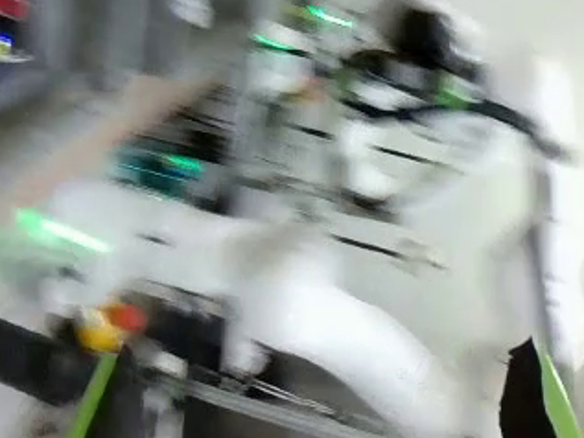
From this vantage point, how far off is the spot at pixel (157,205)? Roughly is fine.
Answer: 89 cm.
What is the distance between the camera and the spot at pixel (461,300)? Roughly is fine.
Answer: 397 cm.
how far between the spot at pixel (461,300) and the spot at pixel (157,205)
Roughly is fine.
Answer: 335 cm.
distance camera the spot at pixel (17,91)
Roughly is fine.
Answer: 49 cm.
